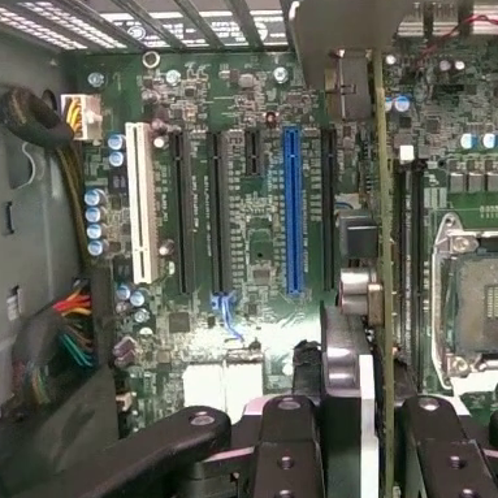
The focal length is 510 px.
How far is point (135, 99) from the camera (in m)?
0.278
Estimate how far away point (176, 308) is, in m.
0.289
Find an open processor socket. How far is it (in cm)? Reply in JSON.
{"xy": [496, 302], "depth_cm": 29.3}
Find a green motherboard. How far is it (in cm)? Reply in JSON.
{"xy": [233, 147], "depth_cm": 28.2}
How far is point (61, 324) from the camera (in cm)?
24.1
